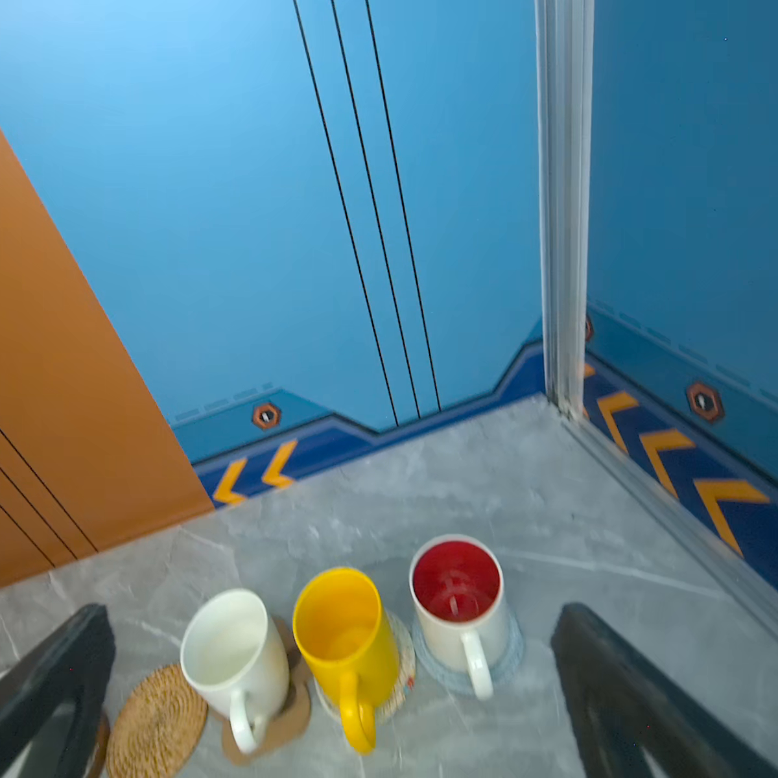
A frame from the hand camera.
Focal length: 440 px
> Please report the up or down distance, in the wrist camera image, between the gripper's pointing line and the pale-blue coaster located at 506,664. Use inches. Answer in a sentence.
In the eye-in-hand camera, the up/down gap between the gripper's aim and the pale-blue coaster located at 506,664 is 12.6 inches down.
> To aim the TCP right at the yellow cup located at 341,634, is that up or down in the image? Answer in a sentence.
Judging by the wrist camera, the tool tip reaches alignment with the yellow cup located at 341,634 by moving down.
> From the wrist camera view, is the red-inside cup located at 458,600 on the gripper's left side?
No
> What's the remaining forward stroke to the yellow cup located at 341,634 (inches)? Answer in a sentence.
In the pointing direction, the distance still to close between the jaws and the yellow cup located at 341,634 is 9.0 inches.
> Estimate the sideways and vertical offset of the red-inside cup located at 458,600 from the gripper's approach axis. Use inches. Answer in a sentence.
The in-plane displacement from the gripper axis to the red-inside cup located at 458,600 amounts to 5.0 inches right and 12.1 inches down.
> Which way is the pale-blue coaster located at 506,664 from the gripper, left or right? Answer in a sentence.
In the photo, the pale-blue coaster located at 506,664 is found to the right of the gripper.
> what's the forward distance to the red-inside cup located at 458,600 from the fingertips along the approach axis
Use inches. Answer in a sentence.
For the fingertips to be even with the red-inside cup located at 458,600, the arm must advance 9.5 inches.
